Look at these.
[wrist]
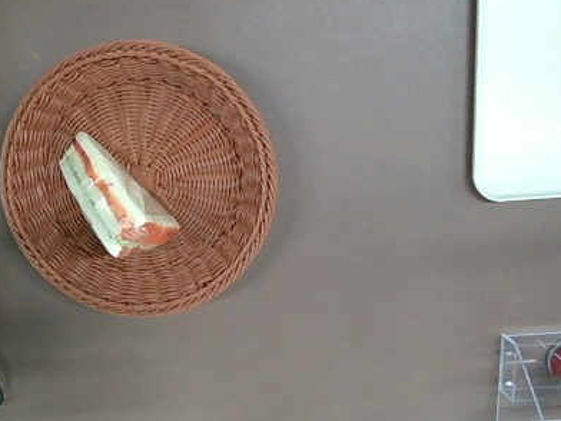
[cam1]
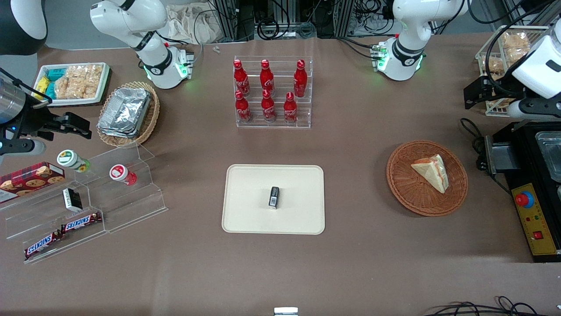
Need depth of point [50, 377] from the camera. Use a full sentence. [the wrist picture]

The camera is separated from point [50, 377] by 66.0 cm.

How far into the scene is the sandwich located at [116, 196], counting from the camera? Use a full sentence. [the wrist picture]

Judging by eye, the sandwich located at [116, 196] is 53.1 cm from the camera.

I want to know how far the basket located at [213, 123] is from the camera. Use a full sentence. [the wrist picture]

The distance from the camera to the basket located at [213, 123] comes out to 61.2 cm.

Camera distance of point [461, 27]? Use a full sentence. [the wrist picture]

Point [461, 27] sits 63.7 cm from the camera.

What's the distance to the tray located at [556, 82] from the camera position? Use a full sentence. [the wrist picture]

The camera depth at the tray located at [556, 82] is 66.0 cm.

